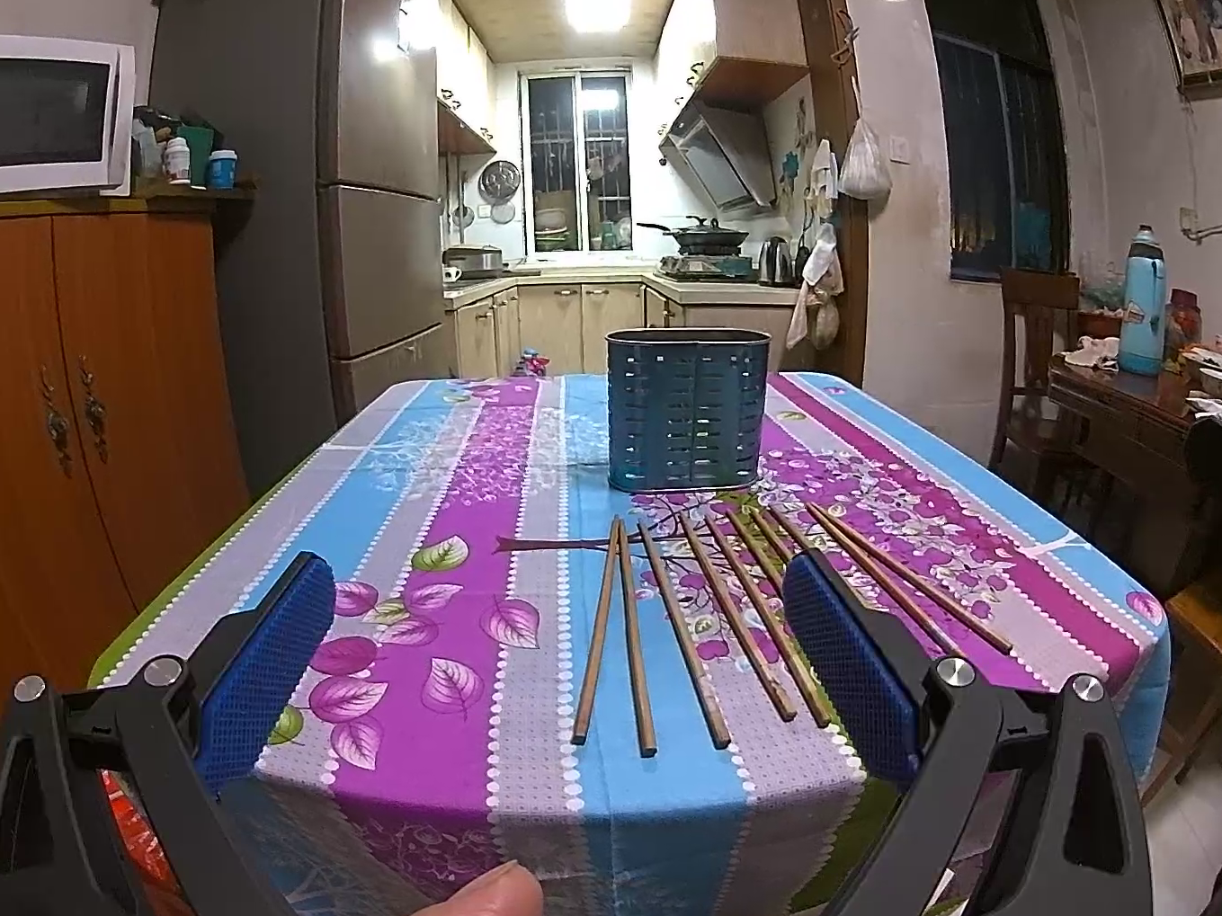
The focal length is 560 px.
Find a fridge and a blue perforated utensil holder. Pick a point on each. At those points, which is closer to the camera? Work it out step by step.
Fridge: pixel (295, 57), depth ≈ 88.9 cm
Blue perforated utensil holder: pixel (684, 390), depth ≈ 46.8 cm
Comparison: 46.8 < 88.9
Closer: blue perforated utensil holder
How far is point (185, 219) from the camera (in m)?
0.816
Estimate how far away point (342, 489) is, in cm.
51.3
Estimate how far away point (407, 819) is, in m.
0.187
